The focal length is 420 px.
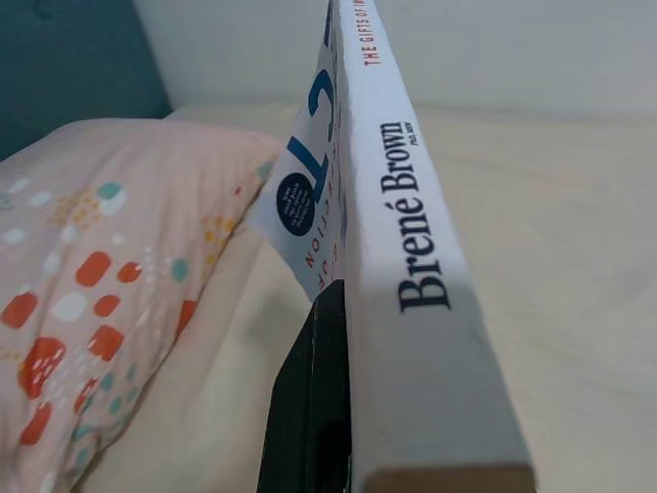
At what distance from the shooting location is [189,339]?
1.490 ft

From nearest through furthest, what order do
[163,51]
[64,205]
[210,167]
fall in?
1. [64,205]
2. [210,167]
3. [163,51]

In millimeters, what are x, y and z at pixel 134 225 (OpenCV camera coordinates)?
(-200, -17, 426)

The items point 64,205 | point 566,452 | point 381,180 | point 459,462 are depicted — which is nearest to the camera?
point 459,462

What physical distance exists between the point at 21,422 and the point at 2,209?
8.61 inches

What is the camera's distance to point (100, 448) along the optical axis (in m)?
0.354

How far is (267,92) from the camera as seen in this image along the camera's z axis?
2.842 feet

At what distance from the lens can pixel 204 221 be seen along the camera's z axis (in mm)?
490

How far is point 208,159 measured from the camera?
52.9 cm

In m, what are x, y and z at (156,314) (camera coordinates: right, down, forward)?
(-0.168, 0.071, 0.403)

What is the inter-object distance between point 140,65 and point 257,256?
55.4 centimetres

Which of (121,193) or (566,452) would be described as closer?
(566,452)

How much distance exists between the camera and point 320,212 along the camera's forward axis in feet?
0.629

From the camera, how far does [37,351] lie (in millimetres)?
328

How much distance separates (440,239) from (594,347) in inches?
16.87

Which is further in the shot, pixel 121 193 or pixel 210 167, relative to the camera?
pixel 210 167

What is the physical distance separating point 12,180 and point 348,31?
46.0 centimetres

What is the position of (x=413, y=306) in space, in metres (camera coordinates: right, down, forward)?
(0.013, 0.010, 0.064)

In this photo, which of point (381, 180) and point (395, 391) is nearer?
point (395, 391)

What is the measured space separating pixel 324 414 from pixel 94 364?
1.112ft

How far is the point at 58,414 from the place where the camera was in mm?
311

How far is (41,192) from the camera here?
1.413 feet

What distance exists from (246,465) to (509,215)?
1.447ft
